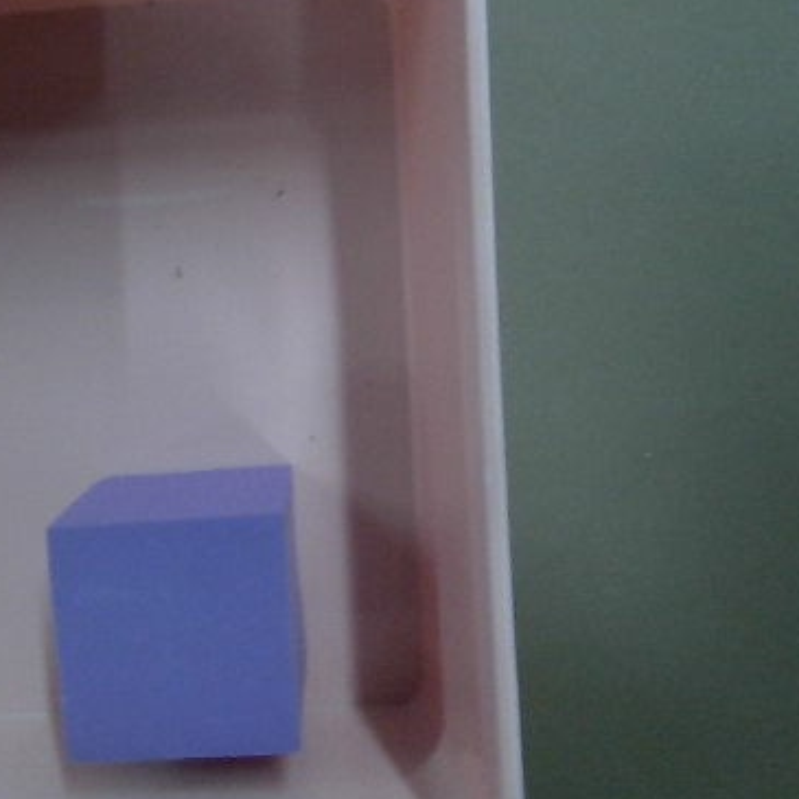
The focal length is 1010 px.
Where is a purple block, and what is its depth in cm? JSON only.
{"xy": [176, 614], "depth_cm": 25.5}
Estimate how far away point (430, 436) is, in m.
0.297
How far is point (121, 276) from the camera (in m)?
0.317
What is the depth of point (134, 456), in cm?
31.7
